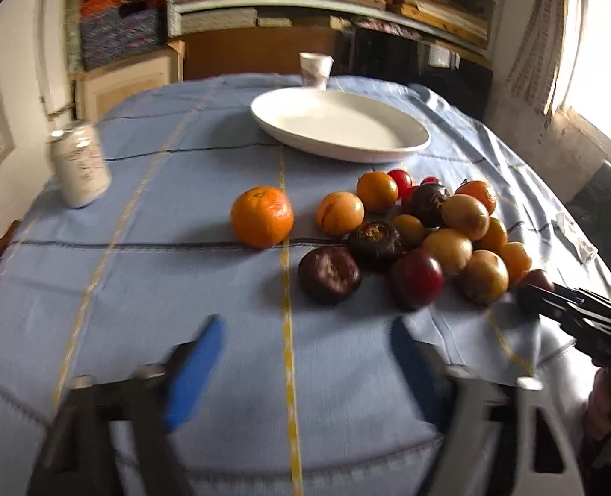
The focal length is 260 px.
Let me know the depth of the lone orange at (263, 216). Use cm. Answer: 18.1 centimetres
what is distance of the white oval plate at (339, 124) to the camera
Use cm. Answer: 37.3 centimetres
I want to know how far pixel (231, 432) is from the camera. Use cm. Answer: 10.6 centimetres
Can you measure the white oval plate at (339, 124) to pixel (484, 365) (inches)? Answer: 14.4 inches
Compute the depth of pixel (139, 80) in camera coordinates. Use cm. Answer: 92.3 centimetres
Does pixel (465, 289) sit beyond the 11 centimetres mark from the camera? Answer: yes
